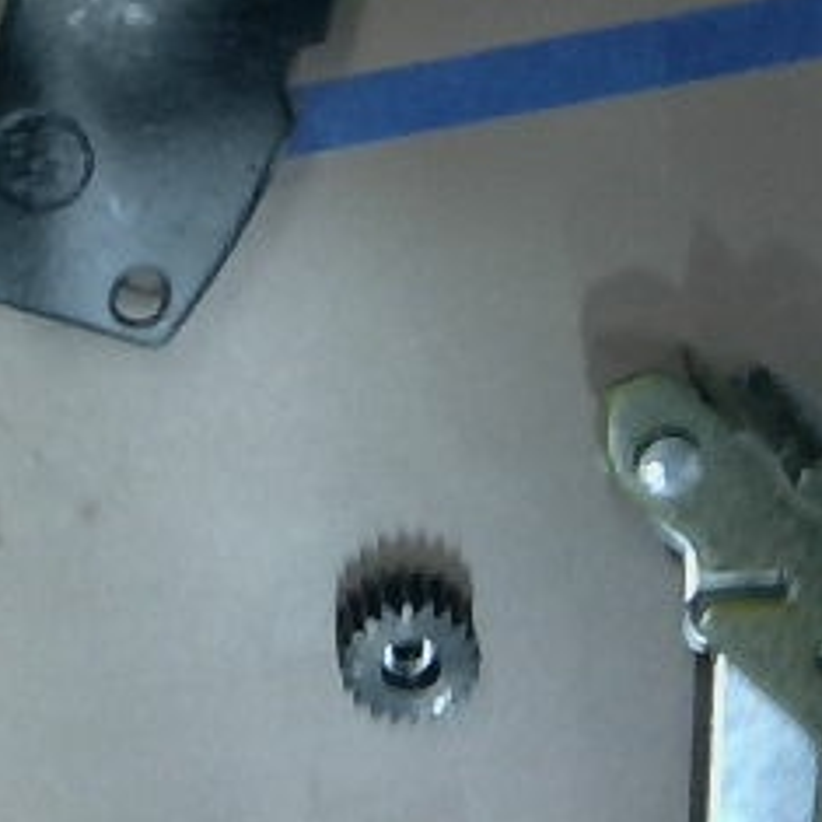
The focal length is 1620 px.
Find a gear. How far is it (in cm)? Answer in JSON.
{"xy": [411, 659], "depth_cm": 24.8}
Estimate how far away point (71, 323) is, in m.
0.23
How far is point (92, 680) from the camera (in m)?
0.26
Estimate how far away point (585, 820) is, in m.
0.26
